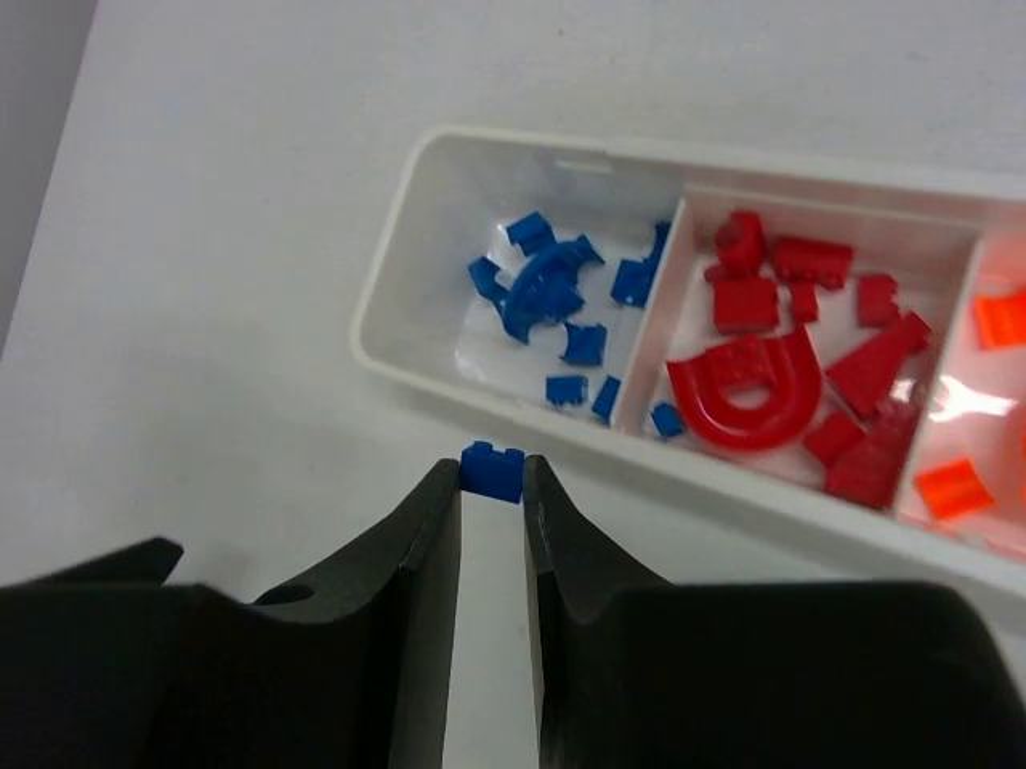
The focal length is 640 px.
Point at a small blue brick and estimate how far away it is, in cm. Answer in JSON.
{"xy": [489, 473], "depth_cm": 14.2}
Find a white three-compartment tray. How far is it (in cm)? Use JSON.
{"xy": [941, 231], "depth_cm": 17.6}
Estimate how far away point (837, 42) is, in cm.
24.0
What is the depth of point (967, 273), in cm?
17.3
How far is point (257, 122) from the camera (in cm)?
38.3
